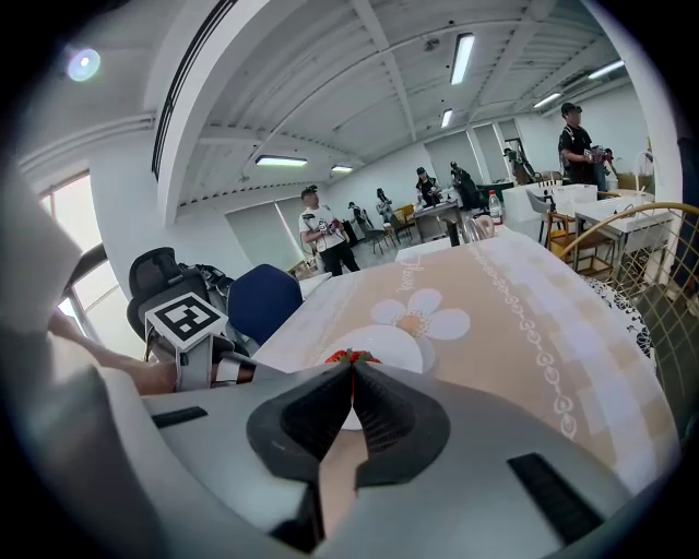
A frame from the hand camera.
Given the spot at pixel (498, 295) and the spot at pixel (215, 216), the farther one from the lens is the spot at pixel (215, 216).
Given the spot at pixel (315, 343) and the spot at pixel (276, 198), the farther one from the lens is the spot at pixel (276, 198).
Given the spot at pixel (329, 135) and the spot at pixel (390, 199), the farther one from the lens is the spot at pixel (390, 199).
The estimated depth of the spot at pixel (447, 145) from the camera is 3.61 m.
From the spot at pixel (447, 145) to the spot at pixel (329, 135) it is 3.48 m.
